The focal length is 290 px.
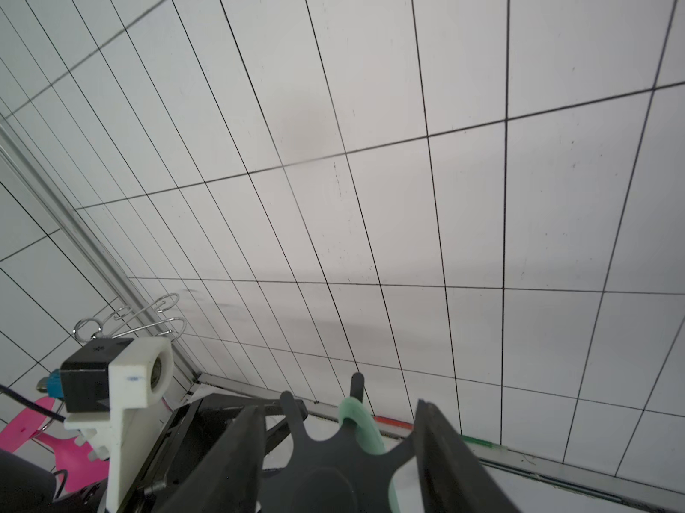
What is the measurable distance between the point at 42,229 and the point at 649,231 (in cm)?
86.6

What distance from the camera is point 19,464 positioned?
7.10 inches

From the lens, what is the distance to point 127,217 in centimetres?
50.0

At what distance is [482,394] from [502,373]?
57 millimetres

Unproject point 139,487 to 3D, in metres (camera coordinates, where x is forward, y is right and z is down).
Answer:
(0.186, -0.134, 0.141)

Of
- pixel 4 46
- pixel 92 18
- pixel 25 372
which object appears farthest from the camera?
pixel 25 372

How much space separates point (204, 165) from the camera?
0.361 metres

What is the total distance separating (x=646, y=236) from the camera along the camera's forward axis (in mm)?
231

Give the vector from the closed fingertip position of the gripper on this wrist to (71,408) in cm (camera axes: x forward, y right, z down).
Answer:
(6.9, -15.7, 3.2)

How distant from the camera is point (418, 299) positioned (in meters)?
0.359

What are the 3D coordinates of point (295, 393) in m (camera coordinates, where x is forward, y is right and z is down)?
(0.646, -0.108, 0.289)

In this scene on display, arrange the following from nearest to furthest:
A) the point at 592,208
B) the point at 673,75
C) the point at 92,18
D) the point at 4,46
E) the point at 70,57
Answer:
the point at 673,75 → the point at 592,208 → the point at 92,18 → the point at 70,57 → the point at 4,46

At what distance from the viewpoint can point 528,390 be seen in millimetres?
375

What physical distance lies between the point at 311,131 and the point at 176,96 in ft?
0.552

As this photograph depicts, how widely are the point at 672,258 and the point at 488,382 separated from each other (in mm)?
235

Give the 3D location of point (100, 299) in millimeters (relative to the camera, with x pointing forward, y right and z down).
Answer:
(616, -528, 86)

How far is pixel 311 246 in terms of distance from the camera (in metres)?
0.374

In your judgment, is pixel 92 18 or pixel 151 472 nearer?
pixel 151 472

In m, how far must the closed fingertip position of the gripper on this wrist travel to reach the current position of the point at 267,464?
0.524

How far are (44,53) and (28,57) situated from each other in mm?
41

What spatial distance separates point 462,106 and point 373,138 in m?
0.077

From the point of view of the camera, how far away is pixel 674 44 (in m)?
0.171

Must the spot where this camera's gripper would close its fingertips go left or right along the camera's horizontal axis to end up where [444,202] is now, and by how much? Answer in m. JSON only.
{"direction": "right", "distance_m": 0.098}

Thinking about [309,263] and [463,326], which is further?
[309,263]

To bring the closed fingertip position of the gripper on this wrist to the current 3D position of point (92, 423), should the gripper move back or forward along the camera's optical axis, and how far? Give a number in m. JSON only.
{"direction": "forward", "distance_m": 0.069}

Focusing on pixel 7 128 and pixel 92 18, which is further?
pixel 7 128

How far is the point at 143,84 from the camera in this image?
32.5 centimetres
